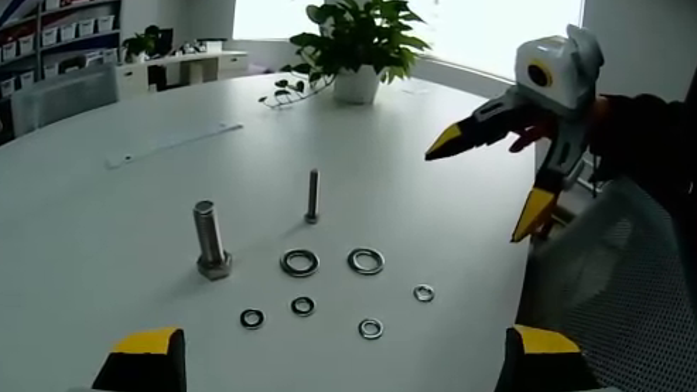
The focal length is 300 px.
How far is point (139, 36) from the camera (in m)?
2.193
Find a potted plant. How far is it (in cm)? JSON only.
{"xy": [362, 47], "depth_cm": 76.7}
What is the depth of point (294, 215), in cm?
33.8
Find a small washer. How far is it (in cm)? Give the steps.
Pixel: (355, 254)
Opposite edges: (348, 261), (383, 261)
Size in the image = 383 - 348 = 35 px
Real size ~ 3.5 cm
Depth = focal length * real size / size in the image = 300 * 3.5 / 35 = 30.0 cm
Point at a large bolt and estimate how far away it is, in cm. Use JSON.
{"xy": [214, 263], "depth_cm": 23.8}
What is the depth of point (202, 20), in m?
3.854
